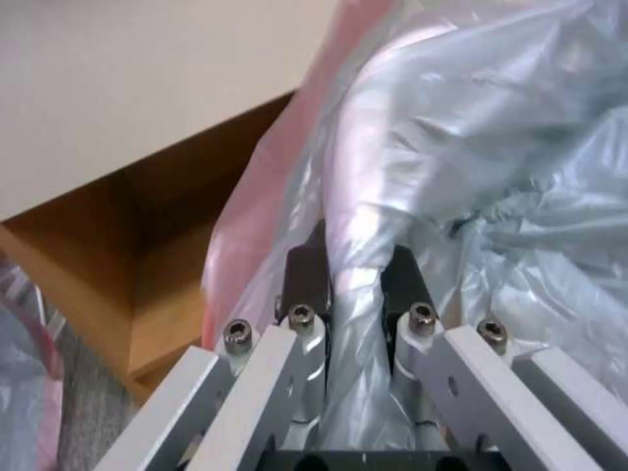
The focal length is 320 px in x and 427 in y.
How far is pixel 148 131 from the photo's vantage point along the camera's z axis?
291 mm

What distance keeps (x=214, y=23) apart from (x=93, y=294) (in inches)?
11.92

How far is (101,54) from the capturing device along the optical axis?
25.0 centimetres

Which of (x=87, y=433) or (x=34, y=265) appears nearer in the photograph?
(x=34, y=265)

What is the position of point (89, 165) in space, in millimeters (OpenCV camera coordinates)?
(-202, -47, 287)

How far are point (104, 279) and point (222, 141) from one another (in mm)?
295

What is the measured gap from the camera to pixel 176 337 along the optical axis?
0.454m

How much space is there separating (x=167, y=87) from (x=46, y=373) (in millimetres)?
400

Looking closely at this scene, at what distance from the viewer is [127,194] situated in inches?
23.58

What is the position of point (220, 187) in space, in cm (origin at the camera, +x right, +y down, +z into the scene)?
(-18.8, -7.1, 64.4)

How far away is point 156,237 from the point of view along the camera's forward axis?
0.593m

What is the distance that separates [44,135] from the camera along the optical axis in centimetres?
26.3

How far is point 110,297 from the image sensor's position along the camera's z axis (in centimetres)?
43.9

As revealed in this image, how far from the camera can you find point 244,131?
64.3cm

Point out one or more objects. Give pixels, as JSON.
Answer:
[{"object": "bag", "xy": [470, 164]}]

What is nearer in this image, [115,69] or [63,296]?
[115,69]

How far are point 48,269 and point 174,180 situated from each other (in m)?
0.329

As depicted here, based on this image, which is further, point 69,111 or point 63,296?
point 63,296
